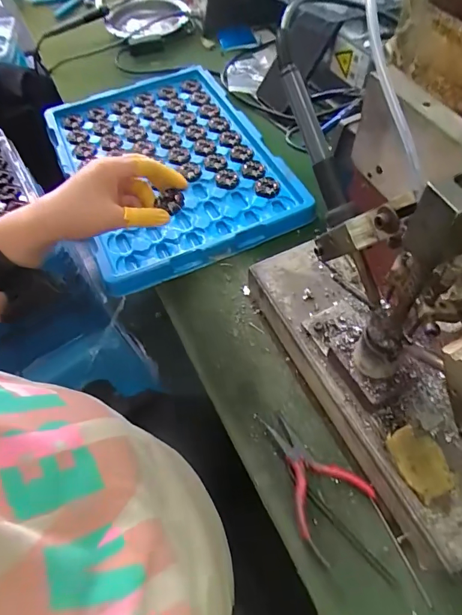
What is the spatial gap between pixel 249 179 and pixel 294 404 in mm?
309

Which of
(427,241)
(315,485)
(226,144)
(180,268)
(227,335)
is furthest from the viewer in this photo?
(226,144)

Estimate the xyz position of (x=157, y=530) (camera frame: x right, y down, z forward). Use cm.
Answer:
(-5.4, 16.3, 29.9)

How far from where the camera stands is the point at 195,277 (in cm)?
48.8

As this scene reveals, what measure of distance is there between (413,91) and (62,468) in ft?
1.005

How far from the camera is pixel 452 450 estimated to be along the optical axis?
1.036ft

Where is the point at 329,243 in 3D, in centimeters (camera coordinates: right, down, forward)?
(7.1, -4.6, 29.3)

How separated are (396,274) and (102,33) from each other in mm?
904

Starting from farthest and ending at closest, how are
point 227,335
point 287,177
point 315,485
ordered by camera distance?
point 287,177 → point 227,335 → point 315,485

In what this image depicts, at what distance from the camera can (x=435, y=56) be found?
0.266 metres

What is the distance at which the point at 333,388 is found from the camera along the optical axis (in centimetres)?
34.5

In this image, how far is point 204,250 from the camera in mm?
480

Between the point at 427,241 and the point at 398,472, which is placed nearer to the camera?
the point at 427,241

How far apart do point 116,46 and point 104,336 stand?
1.909ft

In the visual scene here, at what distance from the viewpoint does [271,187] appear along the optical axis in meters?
0.537

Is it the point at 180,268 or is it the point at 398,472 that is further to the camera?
the point at 180,268

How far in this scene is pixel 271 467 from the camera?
0.365m

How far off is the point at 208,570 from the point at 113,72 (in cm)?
83.6

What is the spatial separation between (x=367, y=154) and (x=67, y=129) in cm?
55.6

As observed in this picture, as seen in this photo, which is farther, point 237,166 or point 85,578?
point 237,166

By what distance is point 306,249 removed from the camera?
1.423 feet

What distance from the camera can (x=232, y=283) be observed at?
0.474 metres

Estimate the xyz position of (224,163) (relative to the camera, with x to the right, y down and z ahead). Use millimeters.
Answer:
(-9, -202, 576)
